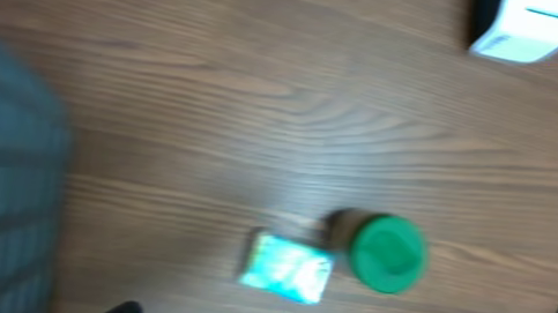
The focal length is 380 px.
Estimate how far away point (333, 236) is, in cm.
36.5
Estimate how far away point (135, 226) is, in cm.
33.8
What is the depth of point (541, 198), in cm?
45.0
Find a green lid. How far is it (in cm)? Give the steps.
Location: (388, 243)
Edge pixels: (362, 226), (416, 281)
Size in pixels = √((416 − 362)² + (281 − 226)²) = 77 px
Actual size ≈ 6.6 cm
Depth = focal length × actual size ÷ size in pixels = 380 × 6.6 ÷ 77 = 32.6 cm
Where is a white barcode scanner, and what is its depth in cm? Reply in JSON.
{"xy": [529, 13], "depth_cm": 36.0}
